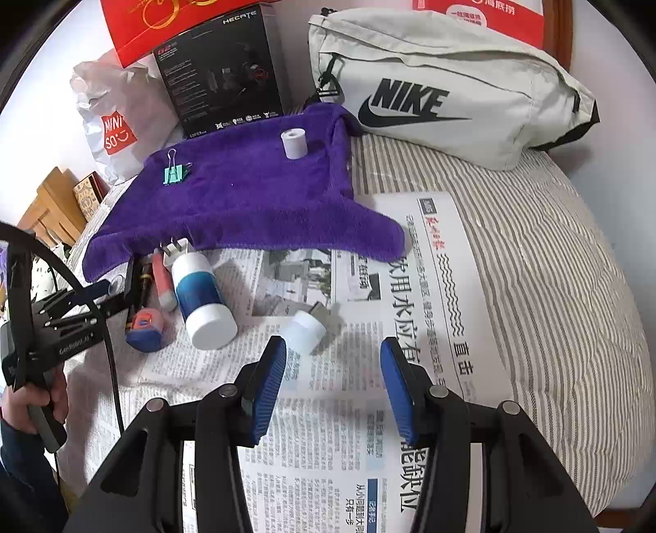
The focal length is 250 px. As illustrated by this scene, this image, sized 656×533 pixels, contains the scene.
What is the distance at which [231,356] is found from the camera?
164 mm

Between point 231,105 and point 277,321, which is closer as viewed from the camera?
point 277,321

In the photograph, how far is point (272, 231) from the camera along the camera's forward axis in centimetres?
20.0

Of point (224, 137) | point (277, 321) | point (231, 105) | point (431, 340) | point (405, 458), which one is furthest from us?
point (231, 105)

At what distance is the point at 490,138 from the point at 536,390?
0.862 feet

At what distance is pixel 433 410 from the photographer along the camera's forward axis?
7.1 centimetres

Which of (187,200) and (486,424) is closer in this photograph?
(486,424)

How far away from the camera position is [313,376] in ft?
0.490

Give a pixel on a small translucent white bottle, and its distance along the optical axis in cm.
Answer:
(306,330), 15.6 cm

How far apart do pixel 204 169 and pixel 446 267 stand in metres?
0.339

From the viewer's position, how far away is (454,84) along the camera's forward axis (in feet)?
0.626

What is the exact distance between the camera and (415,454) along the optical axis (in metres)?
0.117

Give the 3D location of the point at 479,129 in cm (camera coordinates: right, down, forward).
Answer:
(16.7, -17.0, 21.4)

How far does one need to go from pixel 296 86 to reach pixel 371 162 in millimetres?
300

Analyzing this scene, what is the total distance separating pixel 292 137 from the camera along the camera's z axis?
263mm

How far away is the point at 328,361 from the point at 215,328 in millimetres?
78

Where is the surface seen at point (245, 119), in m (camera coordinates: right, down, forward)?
(-0.160, -0.291, 0.372)

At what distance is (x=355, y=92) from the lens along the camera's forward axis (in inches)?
10.04
